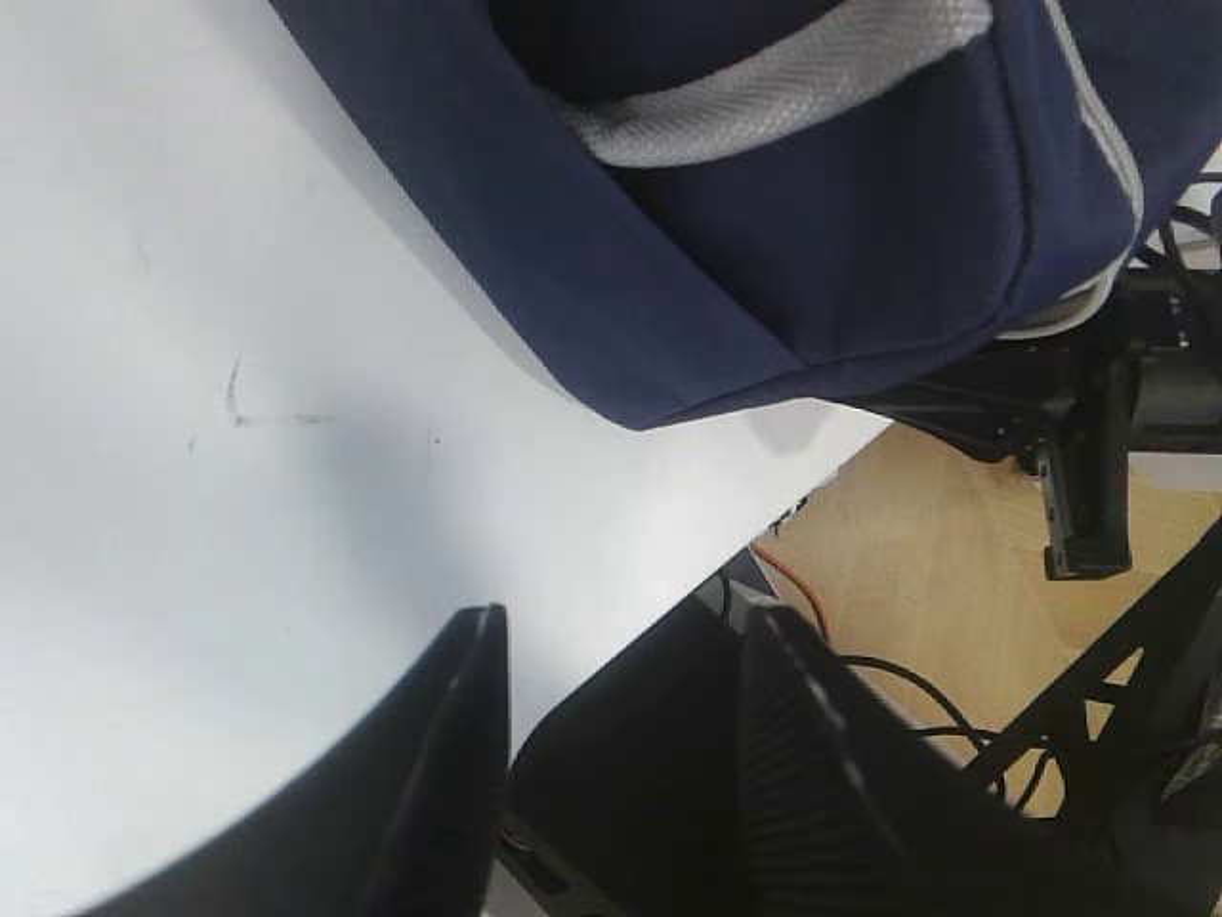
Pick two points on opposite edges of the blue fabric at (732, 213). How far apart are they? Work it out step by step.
Real size ≈ 19.0 cm
Endpoints: (426, 213), (1129, 213)
Size in the image = 1129 - 426 = 703 px
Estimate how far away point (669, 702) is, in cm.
78.1
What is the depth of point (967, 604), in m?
1.512
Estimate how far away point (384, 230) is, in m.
0.317
